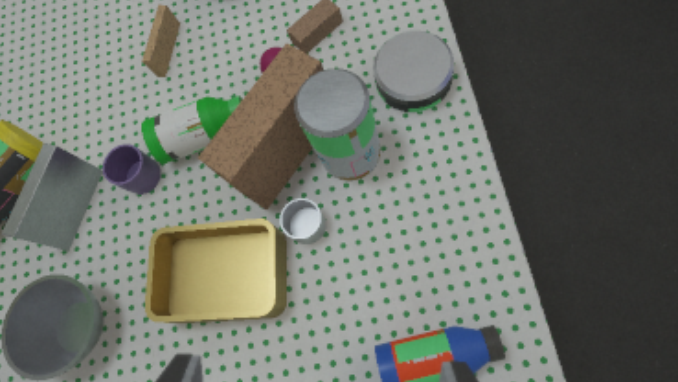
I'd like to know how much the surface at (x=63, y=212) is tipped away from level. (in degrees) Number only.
90

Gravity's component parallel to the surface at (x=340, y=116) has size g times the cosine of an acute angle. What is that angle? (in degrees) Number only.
89

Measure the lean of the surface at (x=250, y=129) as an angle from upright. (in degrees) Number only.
90

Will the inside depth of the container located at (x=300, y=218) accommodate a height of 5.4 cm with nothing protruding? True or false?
False.

